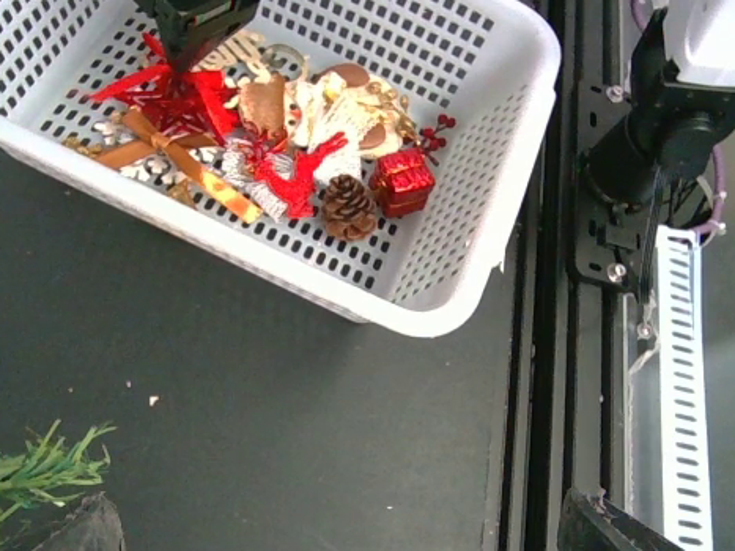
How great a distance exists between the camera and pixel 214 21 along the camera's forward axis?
1.226 ft

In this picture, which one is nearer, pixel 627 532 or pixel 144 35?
pixel 627 532

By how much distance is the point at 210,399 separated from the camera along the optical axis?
14.98 inches

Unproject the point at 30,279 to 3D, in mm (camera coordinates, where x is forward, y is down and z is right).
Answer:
(381, 2, -213)

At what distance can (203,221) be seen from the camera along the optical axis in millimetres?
313

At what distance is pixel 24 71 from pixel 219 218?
15.8 cm

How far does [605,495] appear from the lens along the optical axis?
427mm

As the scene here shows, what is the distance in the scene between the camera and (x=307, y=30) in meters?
0.49

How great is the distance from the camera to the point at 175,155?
416mm

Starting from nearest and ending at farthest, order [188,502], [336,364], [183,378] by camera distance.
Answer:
[188,502]
[183,378]
[336,364]

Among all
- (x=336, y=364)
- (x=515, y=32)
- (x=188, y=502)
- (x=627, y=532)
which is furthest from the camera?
(x=515, y=32)

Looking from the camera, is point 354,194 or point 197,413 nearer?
point 197,413

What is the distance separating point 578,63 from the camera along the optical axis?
1.932 ft

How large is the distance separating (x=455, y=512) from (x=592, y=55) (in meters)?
0.44

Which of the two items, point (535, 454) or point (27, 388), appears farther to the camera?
point (535, 454)

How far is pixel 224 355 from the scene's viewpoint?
1.292 feet

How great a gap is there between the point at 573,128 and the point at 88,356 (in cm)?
43.0

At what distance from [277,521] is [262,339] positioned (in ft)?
0.38

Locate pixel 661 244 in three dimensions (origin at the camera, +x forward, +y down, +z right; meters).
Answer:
(0.529, -0.025, 0.246)

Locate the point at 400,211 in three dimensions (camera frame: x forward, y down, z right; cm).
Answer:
(45.0, -4.5, 2.3)

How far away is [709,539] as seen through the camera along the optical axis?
43.2cm

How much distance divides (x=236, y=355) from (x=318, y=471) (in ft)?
0.30

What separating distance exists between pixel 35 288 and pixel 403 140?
284mm
